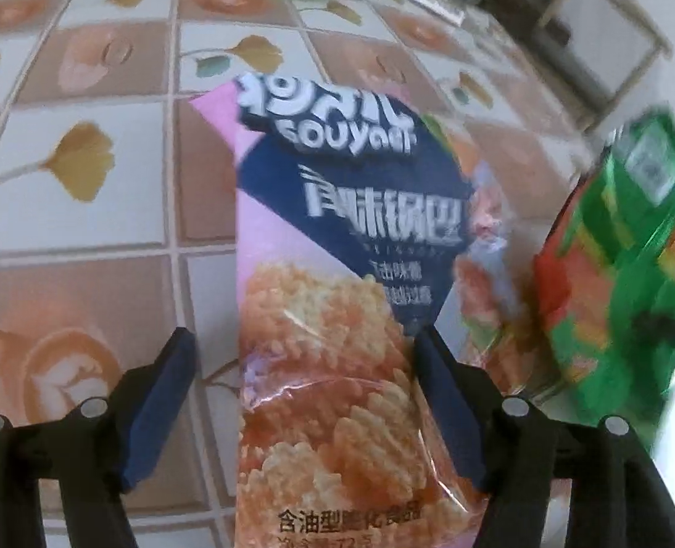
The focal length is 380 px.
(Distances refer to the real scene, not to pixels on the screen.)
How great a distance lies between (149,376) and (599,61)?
1.809m

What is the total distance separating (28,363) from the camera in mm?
95

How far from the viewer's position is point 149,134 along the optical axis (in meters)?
0.157

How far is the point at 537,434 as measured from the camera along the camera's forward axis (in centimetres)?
6.9

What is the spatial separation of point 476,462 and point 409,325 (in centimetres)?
5.5

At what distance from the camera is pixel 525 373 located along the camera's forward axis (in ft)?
0.544

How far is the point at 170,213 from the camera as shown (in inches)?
5.62

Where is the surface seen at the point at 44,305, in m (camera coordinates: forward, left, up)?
(0.107, 0.105, -0.014)

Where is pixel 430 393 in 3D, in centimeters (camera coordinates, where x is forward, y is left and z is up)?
(10.3, -2.7, -3.4)

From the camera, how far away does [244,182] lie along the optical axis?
0.115 m

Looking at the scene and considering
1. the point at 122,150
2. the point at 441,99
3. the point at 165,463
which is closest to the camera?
the point at 165,463

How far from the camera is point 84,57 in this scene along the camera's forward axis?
0.166 meters

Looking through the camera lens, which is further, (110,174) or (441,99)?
(441,99)

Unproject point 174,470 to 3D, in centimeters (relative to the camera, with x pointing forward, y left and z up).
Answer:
(10.1, 5.0, -6.4)

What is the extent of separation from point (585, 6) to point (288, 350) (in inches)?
76.71

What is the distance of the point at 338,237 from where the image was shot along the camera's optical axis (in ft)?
0.390

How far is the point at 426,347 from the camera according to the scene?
4.33 inches

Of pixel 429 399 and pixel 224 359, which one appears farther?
pixel 224 359

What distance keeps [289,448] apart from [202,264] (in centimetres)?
7.8

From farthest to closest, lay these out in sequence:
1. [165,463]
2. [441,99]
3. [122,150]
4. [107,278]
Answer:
[441,99] → [122,150] → [107,278] → [165,463]

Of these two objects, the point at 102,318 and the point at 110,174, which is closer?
the point at 102,318

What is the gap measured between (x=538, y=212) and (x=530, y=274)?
6.1cm
